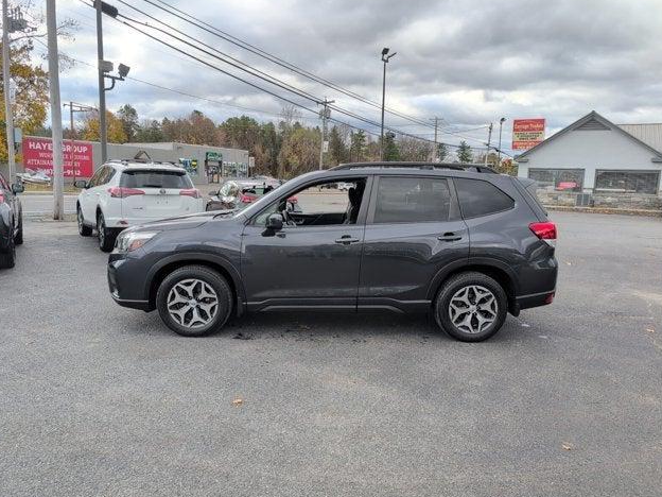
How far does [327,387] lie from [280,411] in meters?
0.54

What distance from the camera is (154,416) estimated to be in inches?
138

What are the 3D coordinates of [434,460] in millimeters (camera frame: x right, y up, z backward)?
(615, -1258, -3068)

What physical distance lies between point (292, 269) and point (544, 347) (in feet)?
8.63

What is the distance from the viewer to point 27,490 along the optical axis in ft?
8.80

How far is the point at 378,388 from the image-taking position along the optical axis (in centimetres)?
406

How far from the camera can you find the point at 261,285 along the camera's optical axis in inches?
199

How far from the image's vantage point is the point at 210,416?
11.6 feet

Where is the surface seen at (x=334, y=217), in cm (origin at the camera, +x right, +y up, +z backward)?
(4, 35, -582)

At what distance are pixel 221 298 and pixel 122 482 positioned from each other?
95.1 inches

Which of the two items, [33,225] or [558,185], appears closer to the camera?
[33,225]

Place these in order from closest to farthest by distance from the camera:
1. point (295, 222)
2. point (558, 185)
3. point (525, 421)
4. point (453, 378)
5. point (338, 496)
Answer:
1. point (338, 496)
2. point (525, 421)
3. point (453, 378)
4. point (295, 222)
5. point (558, 185)

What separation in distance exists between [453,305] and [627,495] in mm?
2569

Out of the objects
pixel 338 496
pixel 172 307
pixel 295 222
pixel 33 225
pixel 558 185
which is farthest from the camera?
pixel 558 185

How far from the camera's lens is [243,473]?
2.89 meters

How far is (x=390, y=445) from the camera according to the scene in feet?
10.6

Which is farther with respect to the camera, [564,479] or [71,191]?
[71,191]

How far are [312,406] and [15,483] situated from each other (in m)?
1.83

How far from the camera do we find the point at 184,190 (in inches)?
389

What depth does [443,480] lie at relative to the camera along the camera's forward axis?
9.42 ft

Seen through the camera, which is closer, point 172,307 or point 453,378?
point 453,378

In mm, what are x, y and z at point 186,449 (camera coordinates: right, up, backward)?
(-872, -1211, -3112)

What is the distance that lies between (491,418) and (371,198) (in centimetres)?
244
